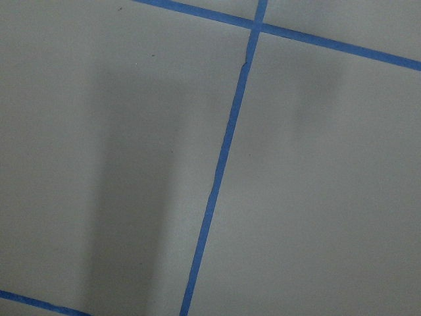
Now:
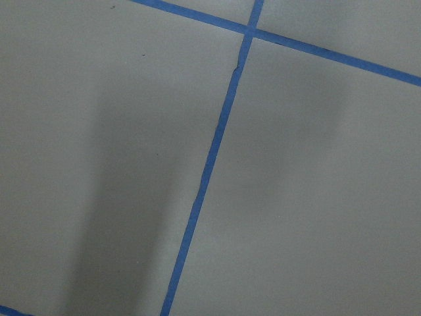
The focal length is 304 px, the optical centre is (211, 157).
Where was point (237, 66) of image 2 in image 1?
[245, 62]
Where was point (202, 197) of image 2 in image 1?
[217, 190]
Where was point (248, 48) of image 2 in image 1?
[256, 43]
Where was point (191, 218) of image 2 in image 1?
[207, 210]
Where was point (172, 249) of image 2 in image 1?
[191, 240]
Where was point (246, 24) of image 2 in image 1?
[252, 19]
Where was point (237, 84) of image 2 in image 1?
[246, 79]
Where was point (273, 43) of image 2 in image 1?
[280, 36]
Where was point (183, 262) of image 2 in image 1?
[202, 252]
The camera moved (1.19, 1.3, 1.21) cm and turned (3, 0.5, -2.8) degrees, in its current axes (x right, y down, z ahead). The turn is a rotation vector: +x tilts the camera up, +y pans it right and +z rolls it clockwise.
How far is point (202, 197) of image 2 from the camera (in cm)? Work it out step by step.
Match in image 1: (217, 190)
Lens distortion: small
With the camera's turn undone = (217, 190) rotated by (-3, -0.5, 2.8) degrees = (212, 206)
Shift in x = 212 - 202 = 10 px
Pixels from centre = 212 - 211 = 1 px
Depth = (focal length * move right - pixels from centre * move ahead) / shift = (304 * 1.19 - 1 * 1.21) / 10 = (361.76 - 1.21) / 10 = 360.55 / 10 = 36.1 cm
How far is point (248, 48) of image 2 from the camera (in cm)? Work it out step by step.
Match in image 1: (256, 43)
Lens distortion: small
With the camera's turn undone = (256, 43) rotated by (-3, -0.5, 2.8) degrees = (258, 63)
Shift in y = 63 - 48 = 15 px
Pixels from centre = 63 - 157 = -94 px
Depth = (focal length * move down - pixels from centre * move ahead) / shift = (304 * 1.3 - (-94) * 1.21) / 15 = (395.2 - (-113.74)) / 15 = 508.94 / 15 = 33.9 cm
